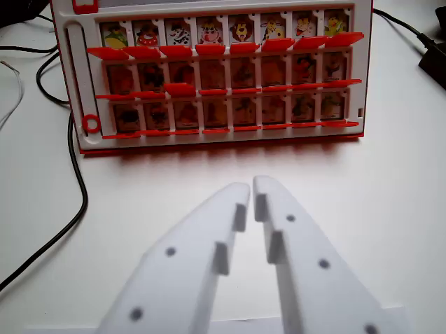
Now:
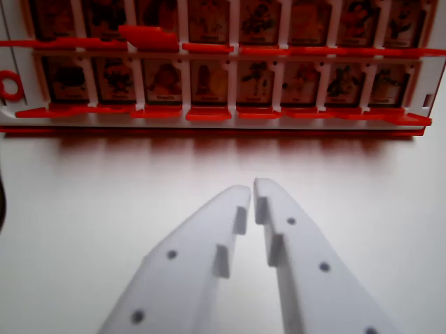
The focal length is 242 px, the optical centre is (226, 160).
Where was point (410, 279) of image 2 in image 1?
[360, 229]
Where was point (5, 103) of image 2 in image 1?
[87, 135]
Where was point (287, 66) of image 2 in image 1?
[263, 99]
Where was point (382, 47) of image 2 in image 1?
[322, 82]
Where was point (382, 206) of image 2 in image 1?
[338, 184]
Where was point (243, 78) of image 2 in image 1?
[236, 108]
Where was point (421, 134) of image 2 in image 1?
[362, 136]
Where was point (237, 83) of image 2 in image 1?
[232, 112]
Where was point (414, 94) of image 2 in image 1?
[350, 109]
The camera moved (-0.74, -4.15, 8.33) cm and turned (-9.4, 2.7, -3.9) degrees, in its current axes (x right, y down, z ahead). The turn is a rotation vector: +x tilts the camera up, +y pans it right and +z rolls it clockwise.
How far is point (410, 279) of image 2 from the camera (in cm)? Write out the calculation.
Match in image 1: (360, 229)
Lens distortion: small
With the camera's turn undone = (360, 229) rotated by (9.4, -2.7, 3.9) degrees = (338, 195)
Shift in y = 195 - 279 = -84 px
Pixels from centre = 195 - 160 = 35 px
Depth = (focal length * move down - pixels from centre * move ahead) / shift = (242 * (-4.15) - 35 * 8.33) / (-84) = (-1004.3 - 291.55) / (-84) = -1295.85 / (-84) = 15.4 cm
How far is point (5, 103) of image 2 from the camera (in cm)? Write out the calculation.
Match in image 1: (87, 135)
Lens distortion: small
With the camera's turn undone = (87, 135) rotated by (9.4, -2.7, 3.9) degrees = (70, 82)
Shift in x = 70 - 5 = 65 px
Pixels from centre = 70 - 226 = -156 px
Depth = (focal length * move right - pixels from centre * move ahead) / shift = (242 * (-0.74) - (-156) * 8.33) / 65 = (-179.08 - (-1299.48)) / 65 = 1120.4 / 65 = 17.2 cm
